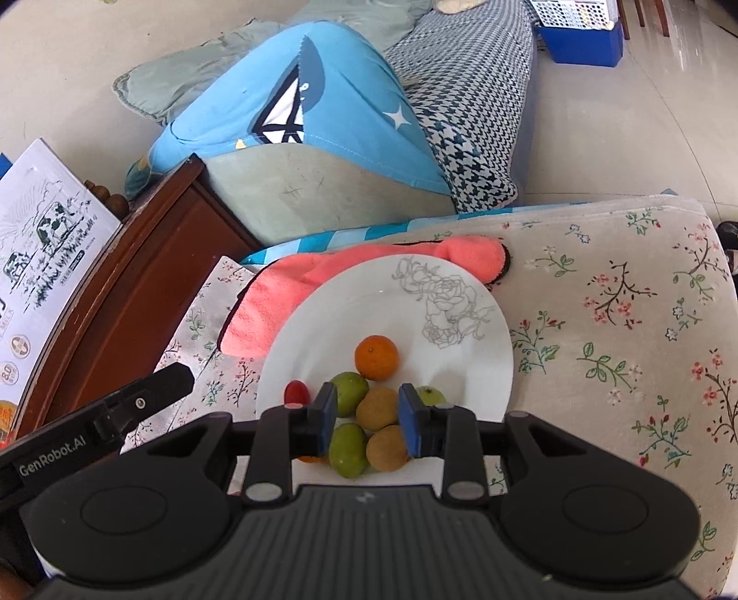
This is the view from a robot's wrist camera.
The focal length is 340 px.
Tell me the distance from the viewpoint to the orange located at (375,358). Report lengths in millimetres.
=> 226 millimetres
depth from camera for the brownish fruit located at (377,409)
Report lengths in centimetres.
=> 20.5 centimetres
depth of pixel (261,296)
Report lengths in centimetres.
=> 34.7 centimetres
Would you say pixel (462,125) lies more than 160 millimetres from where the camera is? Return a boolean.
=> true
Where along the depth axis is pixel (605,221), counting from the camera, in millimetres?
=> 224 millimetres
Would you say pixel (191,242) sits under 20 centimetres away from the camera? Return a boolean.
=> false
